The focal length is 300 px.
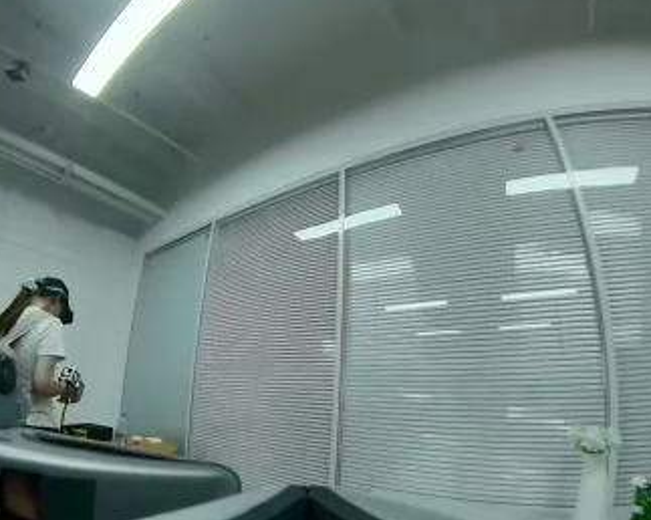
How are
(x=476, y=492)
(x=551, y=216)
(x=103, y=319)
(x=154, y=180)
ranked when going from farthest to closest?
(x=154, y=180)
(x=103, y=319)
(x=551, y=216)
(x=476, y=492)

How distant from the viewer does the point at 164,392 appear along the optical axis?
1.902 metres

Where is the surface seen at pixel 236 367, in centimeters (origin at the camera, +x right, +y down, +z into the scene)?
(-52.6, 62.4, 166.0)

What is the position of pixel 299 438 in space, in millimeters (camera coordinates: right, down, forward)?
(-122, 855, 1290)

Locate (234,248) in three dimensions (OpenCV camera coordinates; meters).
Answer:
(-0.630, -0.090, 2.092)

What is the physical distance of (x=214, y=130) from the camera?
299.4 cm

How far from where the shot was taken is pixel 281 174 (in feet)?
6.995

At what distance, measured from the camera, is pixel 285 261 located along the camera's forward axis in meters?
1.798

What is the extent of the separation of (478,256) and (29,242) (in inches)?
131.18

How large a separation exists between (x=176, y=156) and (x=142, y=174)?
16.28 inches

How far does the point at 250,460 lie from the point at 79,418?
1752 mm

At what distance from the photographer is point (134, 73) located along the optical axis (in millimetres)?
2330

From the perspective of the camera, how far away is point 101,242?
2594mm

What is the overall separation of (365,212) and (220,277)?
1084 mm

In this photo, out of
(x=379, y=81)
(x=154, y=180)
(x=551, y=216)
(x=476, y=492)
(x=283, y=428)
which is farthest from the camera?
(x=154, y=180)

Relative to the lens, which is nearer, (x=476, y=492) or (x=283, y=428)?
(x=476, y=492)

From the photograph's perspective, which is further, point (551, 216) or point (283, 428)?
point (283, 428)

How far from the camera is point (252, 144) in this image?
2491mm

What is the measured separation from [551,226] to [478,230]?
311mm

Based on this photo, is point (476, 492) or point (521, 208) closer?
point (476, 492)

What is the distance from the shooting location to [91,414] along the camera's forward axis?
193.3 cm

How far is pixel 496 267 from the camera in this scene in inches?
47.52

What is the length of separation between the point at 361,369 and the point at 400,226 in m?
0.722
